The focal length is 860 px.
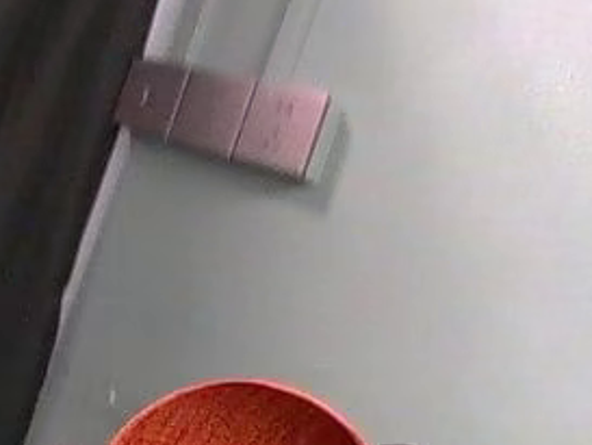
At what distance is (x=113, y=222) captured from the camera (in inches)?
38.67

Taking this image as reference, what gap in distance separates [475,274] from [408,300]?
0.066m

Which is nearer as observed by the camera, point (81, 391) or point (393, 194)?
point (393, 194)

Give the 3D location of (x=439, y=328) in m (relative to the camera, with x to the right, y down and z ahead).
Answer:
(0.126, 0.095, 0.809)

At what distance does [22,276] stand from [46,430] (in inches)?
7.13

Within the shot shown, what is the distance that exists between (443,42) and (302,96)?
147mm

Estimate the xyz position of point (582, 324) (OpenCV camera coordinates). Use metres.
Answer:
(0.236, 0.084, 0.763)

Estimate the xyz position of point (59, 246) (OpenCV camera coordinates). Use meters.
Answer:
(-0.269, 0.027, 0.949)

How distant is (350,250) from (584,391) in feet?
0.782

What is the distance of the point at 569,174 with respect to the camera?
787 mm

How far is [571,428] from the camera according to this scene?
0.752 meters

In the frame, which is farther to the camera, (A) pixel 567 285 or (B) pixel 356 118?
(B) pixel 356 118

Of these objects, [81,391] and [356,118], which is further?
[81,391]

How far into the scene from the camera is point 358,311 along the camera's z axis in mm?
842

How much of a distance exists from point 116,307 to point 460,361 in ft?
1.262

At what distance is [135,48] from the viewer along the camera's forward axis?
0.987m

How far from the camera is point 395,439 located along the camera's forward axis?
0.807 metres

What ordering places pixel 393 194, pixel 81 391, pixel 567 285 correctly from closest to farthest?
pixel 567 285 < pixel 393 194 < pixel 81 391

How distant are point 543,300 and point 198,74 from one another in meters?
0.422

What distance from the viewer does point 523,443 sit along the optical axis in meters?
0.764

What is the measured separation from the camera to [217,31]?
97.4cm

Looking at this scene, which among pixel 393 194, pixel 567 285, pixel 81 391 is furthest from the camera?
pixel 81 391

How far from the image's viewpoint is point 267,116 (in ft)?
2.912
